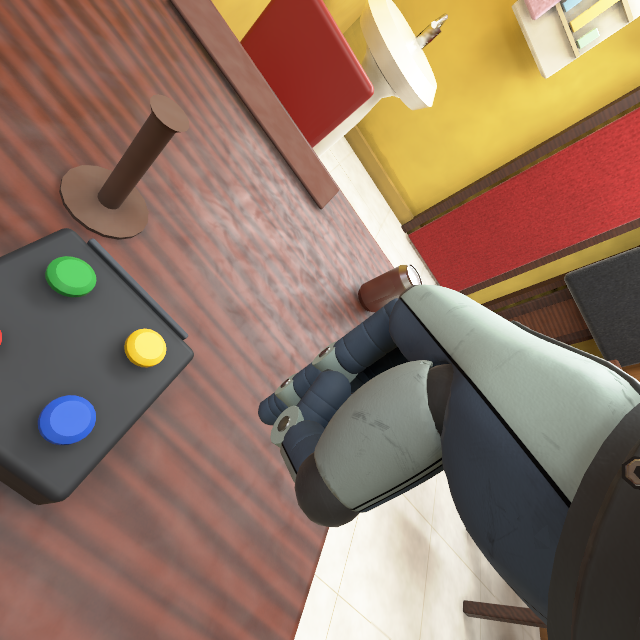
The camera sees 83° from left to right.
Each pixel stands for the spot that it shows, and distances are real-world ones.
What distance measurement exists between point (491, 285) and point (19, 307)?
11.878ft

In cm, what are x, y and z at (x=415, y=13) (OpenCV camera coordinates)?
(67.2, -215.6, 255.0)

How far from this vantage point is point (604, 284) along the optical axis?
2892mm

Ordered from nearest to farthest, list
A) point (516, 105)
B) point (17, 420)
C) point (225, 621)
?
point (17, 420) → point (225, 621) → point (516, 105)

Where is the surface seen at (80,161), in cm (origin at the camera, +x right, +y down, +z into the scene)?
(-26.7, -17.7, 40.4)

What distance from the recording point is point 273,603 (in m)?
0.392

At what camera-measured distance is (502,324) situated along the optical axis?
85 mm

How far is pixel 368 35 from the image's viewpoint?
1.704 metres

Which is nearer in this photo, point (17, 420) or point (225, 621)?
point (17, 420)

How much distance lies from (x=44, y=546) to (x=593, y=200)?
11.323ft

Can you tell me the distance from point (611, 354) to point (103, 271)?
4022mm

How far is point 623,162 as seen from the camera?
8.194 ft

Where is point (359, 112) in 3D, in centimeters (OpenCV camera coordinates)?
(22.3, -117.1, 204.6)

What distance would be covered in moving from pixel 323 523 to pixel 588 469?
62 millimetres

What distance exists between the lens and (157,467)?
1.159ft

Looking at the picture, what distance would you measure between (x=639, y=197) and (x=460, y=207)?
3.906 feet

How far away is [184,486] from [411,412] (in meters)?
0.361

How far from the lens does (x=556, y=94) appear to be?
2.550 meters

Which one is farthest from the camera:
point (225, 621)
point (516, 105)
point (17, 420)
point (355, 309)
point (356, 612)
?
point (516, 105)

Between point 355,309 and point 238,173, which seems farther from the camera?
point 355,309

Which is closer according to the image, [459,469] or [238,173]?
[459,469]

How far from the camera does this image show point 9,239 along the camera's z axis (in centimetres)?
32.8

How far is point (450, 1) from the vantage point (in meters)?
2.455
